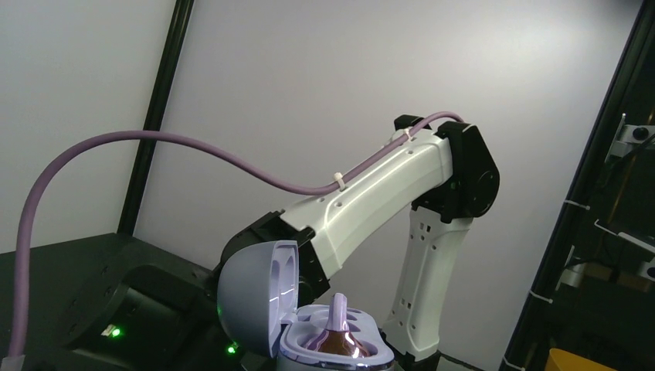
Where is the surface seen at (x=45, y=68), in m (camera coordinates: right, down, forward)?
(-0.524, -0.220, 0.612)

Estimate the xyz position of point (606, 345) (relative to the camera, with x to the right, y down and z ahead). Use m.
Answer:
(0.562, 0.320, 0.676)

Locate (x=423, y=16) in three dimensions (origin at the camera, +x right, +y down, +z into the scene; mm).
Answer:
(205, -377, 733)

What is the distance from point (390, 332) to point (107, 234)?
771 millimetres

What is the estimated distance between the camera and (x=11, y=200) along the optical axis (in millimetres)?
627

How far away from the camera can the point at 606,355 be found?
26.61 inches

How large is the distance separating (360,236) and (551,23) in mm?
686

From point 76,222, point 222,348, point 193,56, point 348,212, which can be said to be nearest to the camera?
point 222,348

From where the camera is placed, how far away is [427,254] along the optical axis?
401 millimetres

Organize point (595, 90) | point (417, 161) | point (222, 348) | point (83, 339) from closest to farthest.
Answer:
point (83, 339)
point (222, 348)
point (417, 161)
point (595, 90)

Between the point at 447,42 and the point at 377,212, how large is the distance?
577 millimetres

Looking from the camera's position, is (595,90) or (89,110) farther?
(89,110)

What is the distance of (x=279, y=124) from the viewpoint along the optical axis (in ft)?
2.66

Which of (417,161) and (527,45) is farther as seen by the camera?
(527,45)

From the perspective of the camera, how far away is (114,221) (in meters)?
0.88

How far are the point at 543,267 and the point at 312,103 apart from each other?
0.61 m

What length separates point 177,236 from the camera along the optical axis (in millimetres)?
877

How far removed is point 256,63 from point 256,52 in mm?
26

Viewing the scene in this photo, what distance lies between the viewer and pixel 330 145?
78.7cm

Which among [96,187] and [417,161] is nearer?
[417,161]

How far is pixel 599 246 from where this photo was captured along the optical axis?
67.0cm

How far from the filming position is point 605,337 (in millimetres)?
676

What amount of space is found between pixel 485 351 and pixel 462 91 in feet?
1.87
